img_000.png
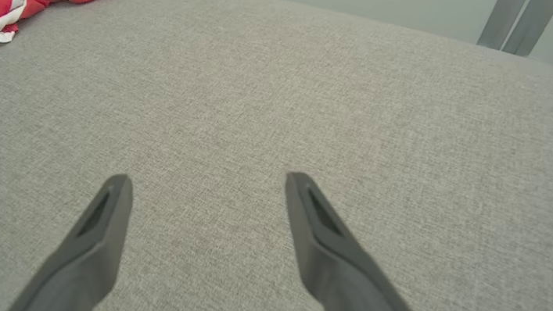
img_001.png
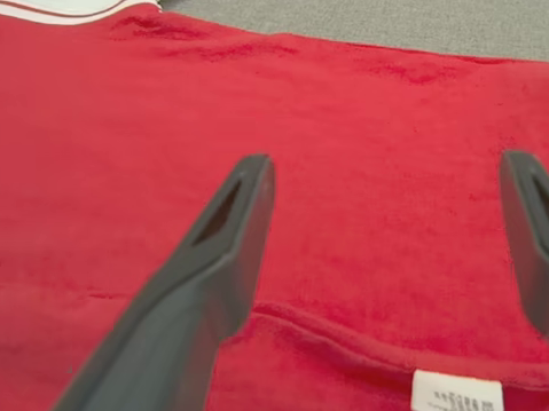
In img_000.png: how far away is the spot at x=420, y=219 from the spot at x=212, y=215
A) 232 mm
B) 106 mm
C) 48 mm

B)

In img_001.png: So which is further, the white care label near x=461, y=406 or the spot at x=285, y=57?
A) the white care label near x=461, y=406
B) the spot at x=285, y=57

B)

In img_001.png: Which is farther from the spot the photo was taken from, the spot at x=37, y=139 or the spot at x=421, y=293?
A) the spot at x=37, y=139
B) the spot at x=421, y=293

A)

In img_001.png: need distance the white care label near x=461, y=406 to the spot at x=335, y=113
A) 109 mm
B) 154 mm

B)

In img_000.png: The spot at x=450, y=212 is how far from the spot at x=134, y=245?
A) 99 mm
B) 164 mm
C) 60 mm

B)

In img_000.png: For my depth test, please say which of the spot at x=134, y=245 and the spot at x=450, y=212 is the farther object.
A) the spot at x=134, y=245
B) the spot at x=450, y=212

B)

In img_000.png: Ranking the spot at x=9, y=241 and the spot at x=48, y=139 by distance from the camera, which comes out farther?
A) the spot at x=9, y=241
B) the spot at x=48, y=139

B)

